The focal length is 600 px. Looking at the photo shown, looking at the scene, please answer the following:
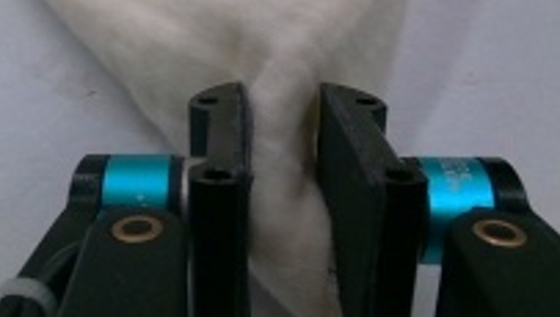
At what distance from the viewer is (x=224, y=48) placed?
10.1 centimetres

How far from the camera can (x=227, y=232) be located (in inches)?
2.87

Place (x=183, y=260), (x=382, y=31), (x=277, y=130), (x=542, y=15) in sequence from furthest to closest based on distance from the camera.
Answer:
(x=542, y=15)
(x=382, y=31)
(x=277, y=130)
(x=183, y=260)

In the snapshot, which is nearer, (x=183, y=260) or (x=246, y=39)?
(x=183, y=260)

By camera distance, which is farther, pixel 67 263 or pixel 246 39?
pixel 246 39

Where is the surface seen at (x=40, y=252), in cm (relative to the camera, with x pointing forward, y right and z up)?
(7.3, -3.0, -1.2)

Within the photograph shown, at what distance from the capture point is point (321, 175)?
9.4 cm

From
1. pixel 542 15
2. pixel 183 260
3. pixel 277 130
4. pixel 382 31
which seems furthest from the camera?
pixel 542 15

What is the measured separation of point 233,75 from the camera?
9.9 cm

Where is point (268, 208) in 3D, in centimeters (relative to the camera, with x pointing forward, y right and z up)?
(8.8, -0.2, -0.7)

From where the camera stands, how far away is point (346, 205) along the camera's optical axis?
0.083 meters

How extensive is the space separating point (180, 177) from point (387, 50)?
0.057m

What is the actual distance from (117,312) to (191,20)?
6.1 cm

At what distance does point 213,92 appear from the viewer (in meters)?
0.090

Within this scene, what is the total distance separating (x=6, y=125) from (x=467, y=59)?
9.7cm

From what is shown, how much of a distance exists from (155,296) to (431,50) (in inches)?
3.57

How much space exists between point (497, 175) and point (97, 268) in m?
0.052

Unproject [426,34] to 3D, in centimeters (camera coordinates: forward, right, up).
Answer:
(12.9, 3.1, 2.7)

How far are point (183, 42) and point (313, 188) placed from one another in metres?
0.034

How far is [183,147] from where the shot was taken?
96mm

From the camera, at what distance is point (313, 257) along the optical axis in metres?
0.088

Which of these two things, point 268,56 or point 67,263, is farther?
point 268,56

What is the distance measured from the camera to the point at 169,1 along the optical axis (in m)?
0.109
